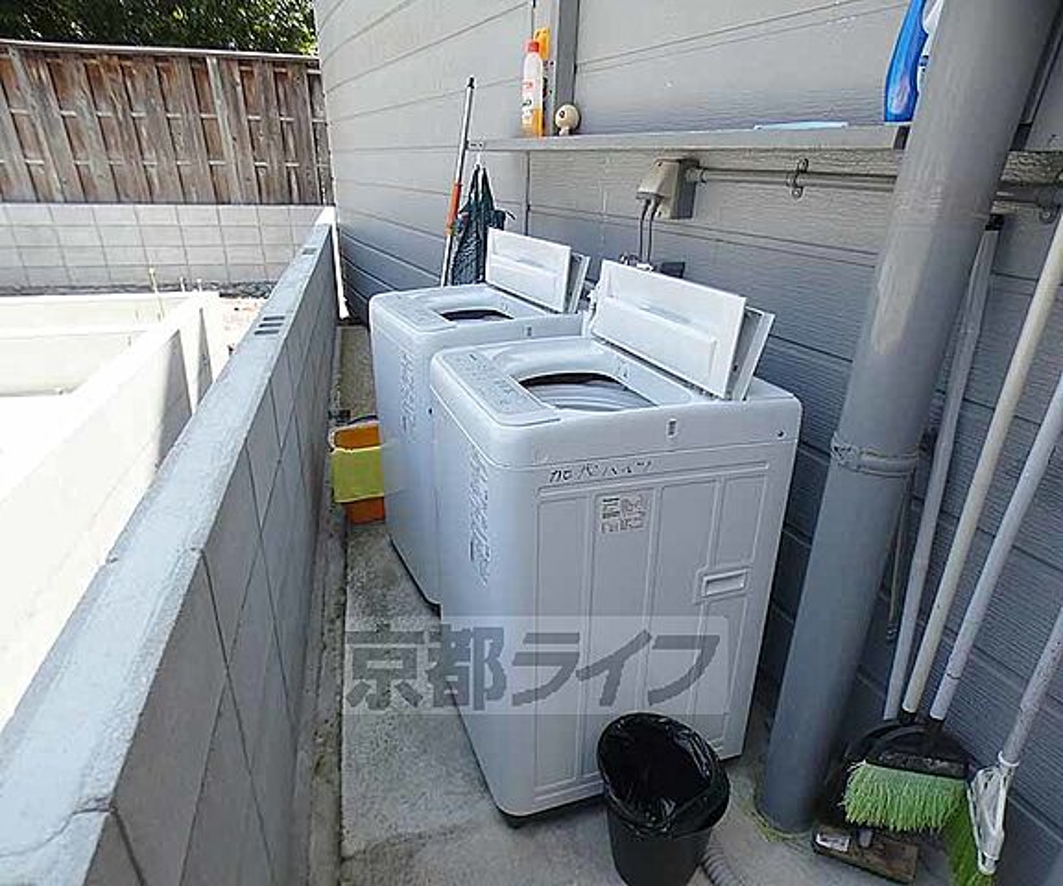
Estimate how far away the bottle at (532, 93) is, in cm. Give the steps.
Opposite edges: (533, 38), (531, 137)
Real span ≈ 29.8 cm
Apparent span = sqrt((533 - 531)^2 + (137 - 38)^2) = 99 px
Focal length ≈ 640 px
Depth = focal length * real span / apparent span = 640 * 29.8 / 99 = 192.6 cm
